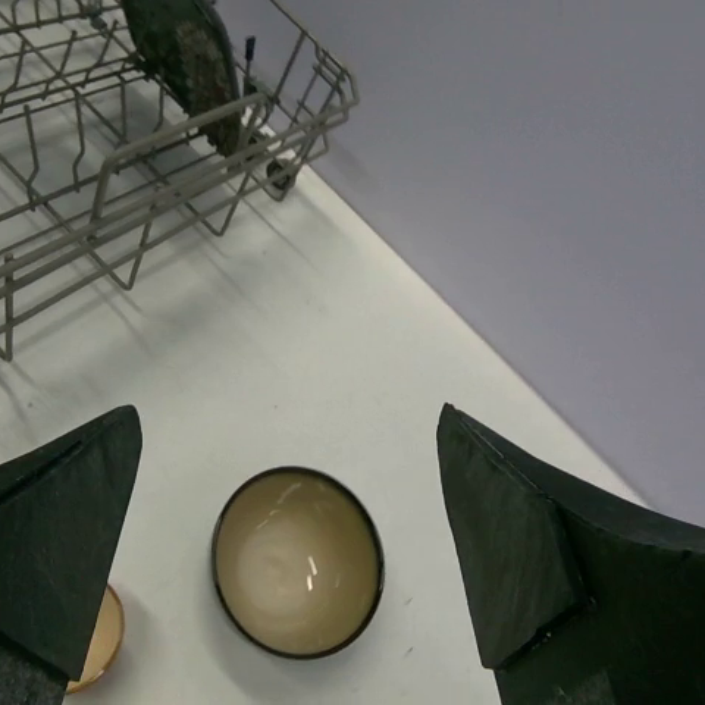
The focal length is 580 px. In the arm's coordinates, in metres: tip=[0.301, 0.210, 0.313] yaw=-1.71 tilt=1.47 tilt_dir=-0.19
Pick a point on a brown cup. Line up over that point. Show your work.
Brown cup: pixel (297, 551)
Spot straight below the gripper: (124, 608)
Error right in the image ≈ 0.121 m
Error up in the image ≈ 0.048 m
Image right, in the arm's axes = (cos(yaw), sin(yaw)) = (cos(-1.71), sin(-1.71)) = (-0.139, -0.990)
Image up, in the arm's axes = (-sin(yaw), cos(yaw)) = (0.990, -0.139)
Move = error right × image right + error up × image up = 0.121 × (-0.139, -0.990) + 0.048 × (0.990, -0.139) = (0.031, -0.126) m
New position = tip + move = (0.301, 0.210) + (0.031, -0.126) = (0.332, 0.084) m
Distance to move = √(0.031² + (-0.126)²) = 0.130 m
Already lined up (within 0.02 m)? 0.130 ≥ 0.02, so no
